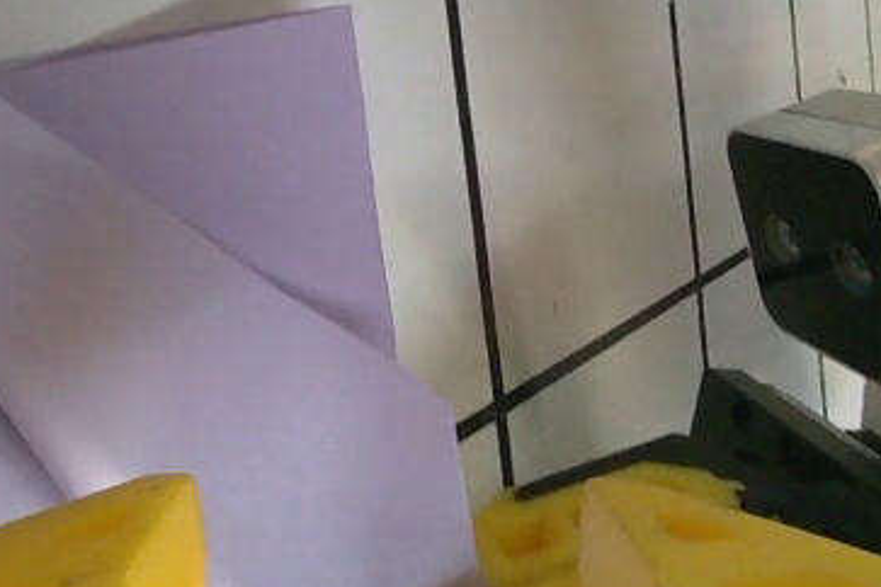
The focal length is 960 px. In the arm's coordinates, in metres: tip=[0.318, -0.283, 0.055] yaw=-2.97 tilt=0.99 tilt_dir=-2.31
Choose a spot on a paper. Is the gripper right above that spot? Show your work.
Paper: at (122, 338)
Going straight down, the gripper lands at: (118, 461)
Gap right in the image: about 0.000 m
Gap up in the image: about 0.015 m
Image right, in the arm's axes = (cos(yaw), sin(yaw)) = (cos(-2.97), sin(-2.97)) = (-0.985, -0.171)
Image up, in the arm's axes = (-sin(yaw), cos(yaw)) = (0.171, -0.985)
Move = gap right * image right + gap up * image up = 0.000 * (-0.985, -0.171) + 0.015 * (0.171, -0.985) = (0.003, -0.015) m
Target = tip + move = (0.318, -0.283) + (0.003, -0.015) = (0.321, -0.298) m
Length of the move = sqrt(0.003^2 + (-0.015)^2) = 0.015 m
Lined up (within 0.02 m)? 0.015 < 0.02, so yes
